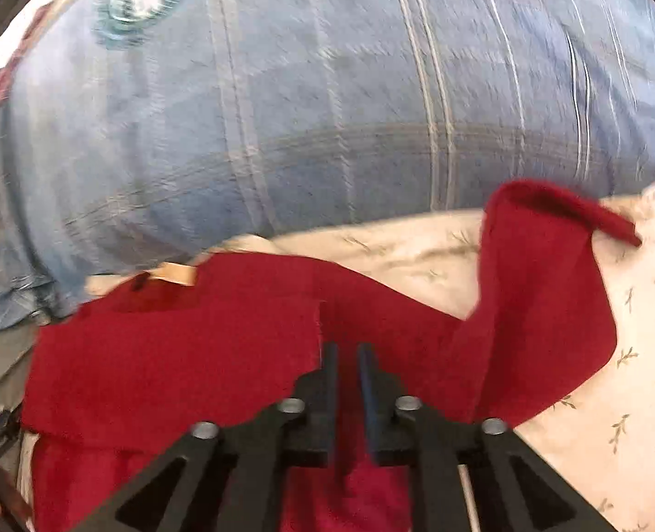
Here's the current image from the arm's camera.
Camera distance of the spot at pixel <292, 38>? [meters] Round it. 0.17
Which of the spot at pixel <208, 91> or the spot at pixel <134, 277> is the shorter distance from the camera? spot at pixel <208, 91>
Distance, the spot at pixel <204, 290> to the spot at pixel <208, 91>? [meters] Round it. 0.17
Tell me how far into the scene the spot at pixel <320, 418> sits, measured from the camera. [meters] Round it. 0.07
Depth reading at the spot at pixel <242, 241>? [meters] Round it. 0.25
